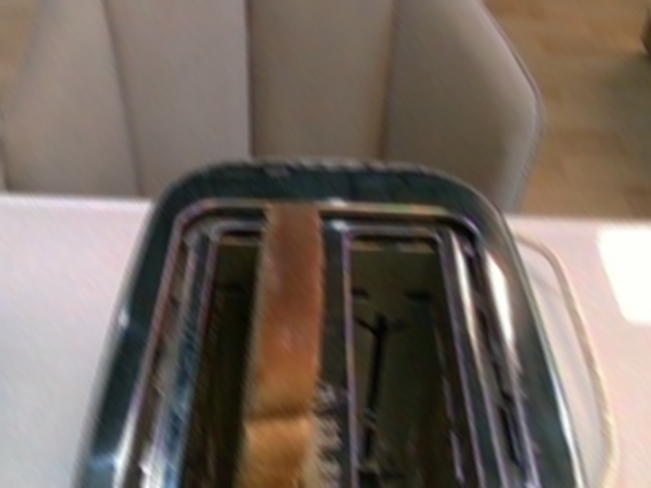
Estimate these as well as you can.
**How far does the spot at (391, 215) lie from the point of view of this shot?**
About 37.9 cm from the camera.

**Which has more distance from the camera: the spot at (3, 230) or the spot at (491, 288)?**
I'd go with the spot at (3, 230).

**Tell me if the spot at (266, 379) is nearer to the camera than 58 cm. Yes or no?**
yes

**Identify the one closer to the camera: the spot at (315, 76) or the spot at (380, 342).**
The spot at (380, 342) is nearer.

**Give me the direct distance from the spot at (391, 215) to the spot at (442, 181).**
Roughly 3.5 cm in a straight line.

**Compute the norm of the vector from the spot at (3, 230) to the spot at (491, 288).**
I get 44.9 cm.

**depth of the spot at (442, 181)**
Roughly 39.9 cm.

